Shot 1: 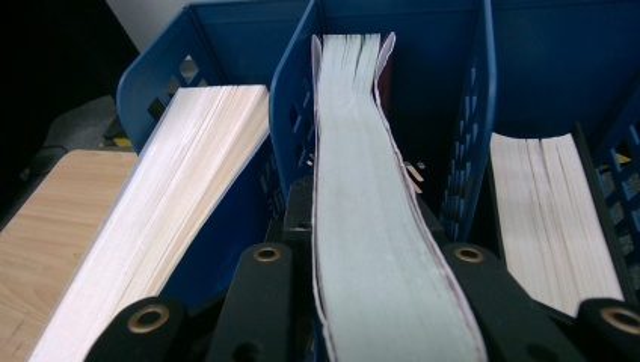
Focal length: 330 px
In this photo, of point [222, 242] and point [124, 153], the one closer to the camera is point [222, 242].
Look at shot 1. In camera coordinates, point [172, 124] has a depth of 17.7 cm.
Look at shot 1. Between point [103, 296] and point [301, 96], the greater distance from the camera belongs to point [301, 96].
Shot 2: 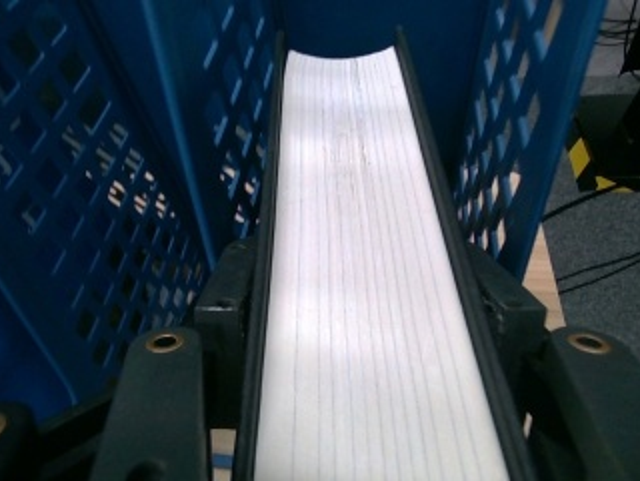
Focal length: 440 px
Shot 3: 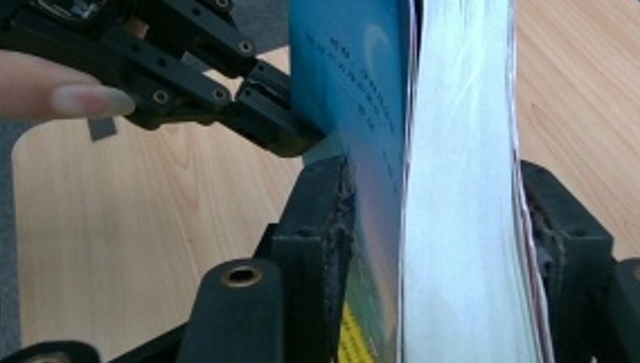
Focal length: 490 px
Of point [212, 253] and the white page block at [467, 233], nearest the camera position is the white page block at [467, 233].
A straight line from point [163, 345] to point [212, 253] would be 30.2 cm long.
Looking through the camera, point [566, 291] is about 7.0 cm away.
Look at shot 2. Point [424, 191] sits 9.3 cm from the camera.
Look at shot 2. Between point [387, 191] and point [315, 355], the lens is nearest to point [315, 355].
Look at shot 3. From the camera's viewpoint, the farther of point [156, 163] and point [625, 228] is point [156, 163].
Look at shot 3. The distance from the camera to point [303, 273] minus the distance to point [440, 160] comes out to -2.0 cm.
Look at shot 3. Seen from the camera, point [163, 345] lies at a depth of 6.8 cm.
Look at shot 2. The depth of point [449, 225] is 8.6 cm.
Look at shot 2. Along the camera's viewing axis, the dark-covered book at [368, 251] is 8.4 cm out.
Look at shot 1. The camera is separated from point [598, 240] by 13.5 cm.
